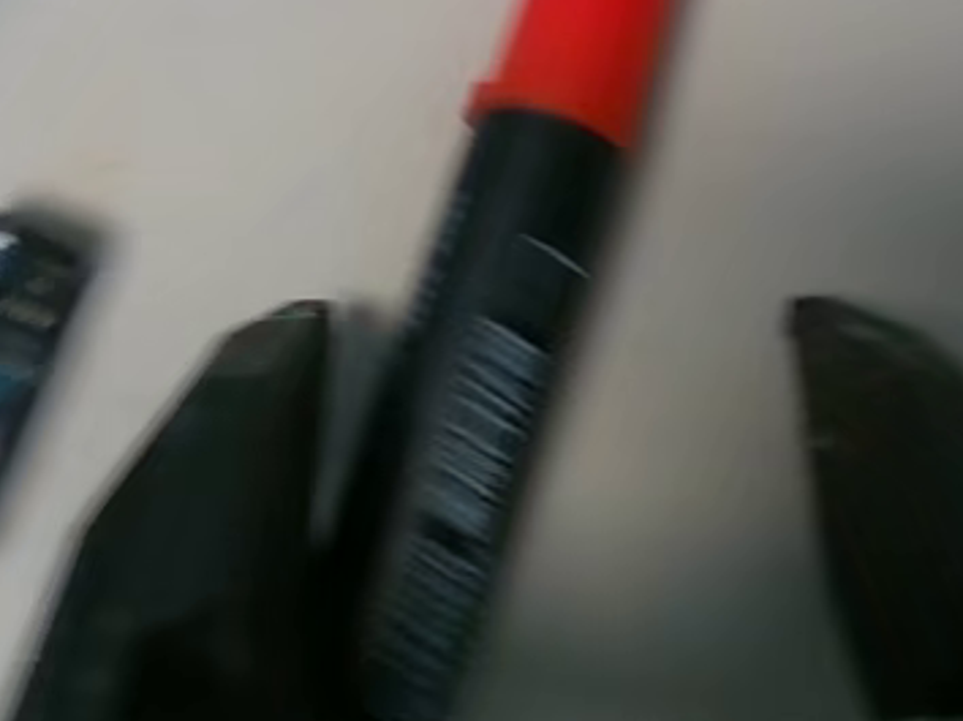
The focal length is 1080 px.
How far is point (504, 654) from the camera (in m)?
0.117
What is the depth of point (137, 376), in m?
0.130
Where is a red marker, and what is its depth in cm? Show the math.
Position in the image: (499, 297)
Opposite edges: (424, 274), (574, 322)
Apparent span = sqrt((574 - 424)**2 + (322 - 274)**2) = 157 px
Real span ~ 1.7 cm
Distance = focal length * real span / apparent span = 1080 * 1.7 / 157 = 11.7 cm
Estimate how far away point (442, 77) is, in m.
0.134
